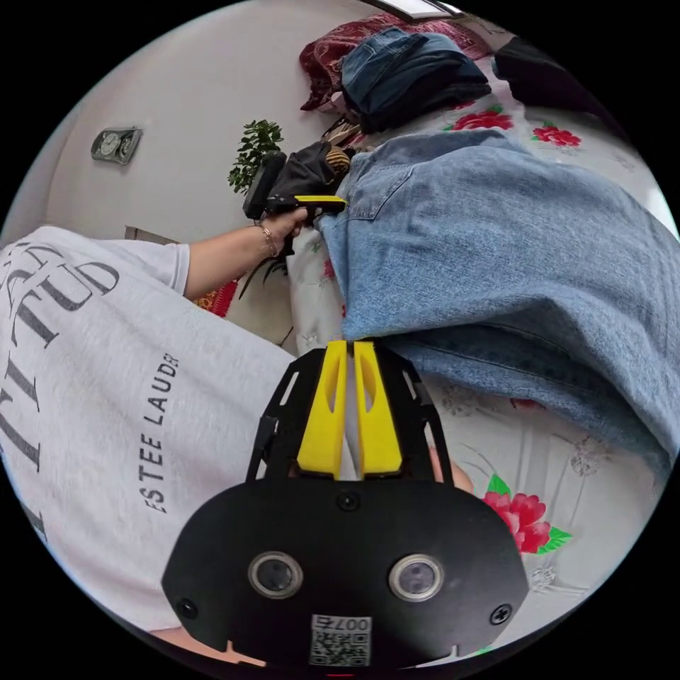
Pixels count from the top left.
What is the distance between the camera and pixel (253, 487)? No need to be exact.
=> Maybe 2 inches.
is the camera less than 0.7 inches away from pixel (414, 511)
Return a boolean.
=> false
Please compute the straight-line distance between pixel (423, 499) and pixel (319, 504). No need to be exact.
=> ~1 inch
